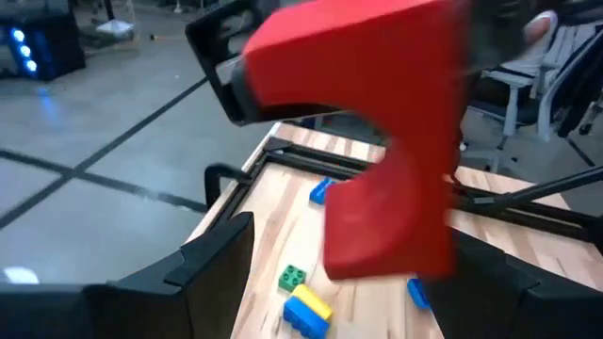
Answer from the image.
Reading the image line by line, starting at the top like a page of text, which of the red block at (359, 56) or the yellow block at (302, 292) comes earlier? the red block
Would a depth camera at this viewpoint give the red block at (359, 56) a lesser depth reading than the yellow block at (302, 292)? yes
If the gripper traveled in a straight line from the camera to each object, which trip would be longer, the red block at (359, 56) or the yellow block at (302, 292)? the yellow block
